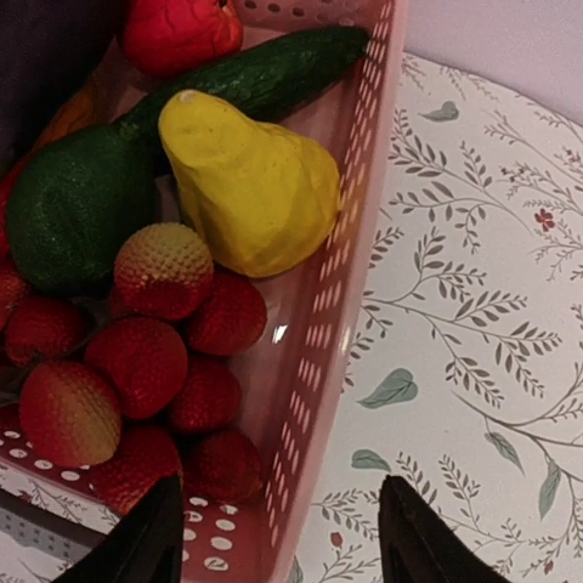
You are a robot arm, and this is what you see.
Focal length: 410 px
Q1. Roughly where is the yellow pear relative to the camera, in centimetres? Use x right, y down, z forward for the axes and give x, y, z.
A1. (-0.8, -3.8, 14.8)

